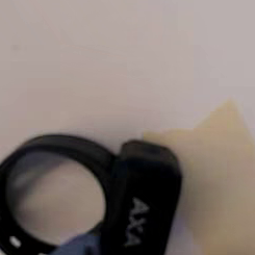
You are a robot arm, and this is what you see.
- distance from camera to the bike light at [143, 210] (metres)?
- Its depth is about 0.167 m.
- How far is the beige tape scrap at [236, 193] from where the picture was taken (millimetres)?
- Depth: 183 mm.
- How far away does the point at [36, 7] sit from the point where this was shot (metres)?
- Close to 0.176 m.
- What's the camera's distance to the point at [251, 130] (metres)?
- Estimated at 0.181 m.
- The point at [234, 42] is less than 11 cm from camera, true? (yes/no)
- No
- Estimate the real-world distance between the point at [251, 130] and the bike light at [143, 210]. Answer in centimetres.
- Just about 3.0 cm.
